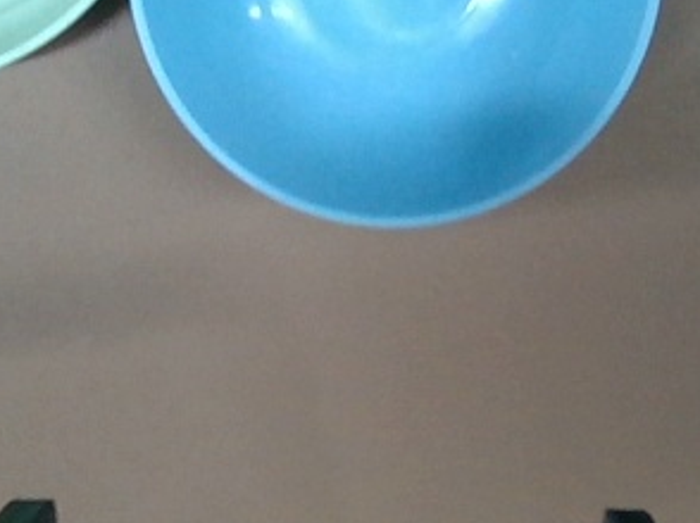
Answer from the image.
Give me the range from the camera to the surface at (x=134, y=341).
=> roughly 339 millimeters
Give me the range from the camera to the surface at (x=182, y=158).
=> roughly 310 millimeters
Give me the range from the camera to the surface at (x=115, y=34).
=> roughly 295 millimeters
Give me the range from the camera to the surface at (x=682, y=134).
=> roughly 296 millimeters
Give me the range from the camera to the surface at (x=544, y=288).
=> roughly 322 millimeters
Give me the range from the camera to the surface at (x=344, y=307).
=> roughly 329 millimeters
